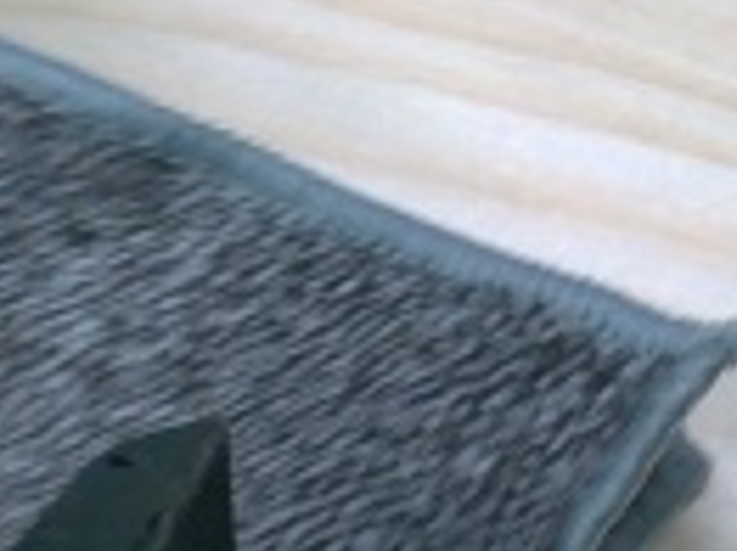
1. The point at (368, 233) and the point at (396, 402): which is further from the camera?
I'd go with the point at (368, 233).
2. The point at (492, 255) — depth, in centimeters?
I'd say 14.8 cm.
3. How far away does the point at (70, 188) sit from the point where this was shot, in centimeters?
Depth: 16.8 cm.
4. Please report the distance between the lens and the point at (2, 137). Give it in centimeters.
Looks like 17.4 cm.
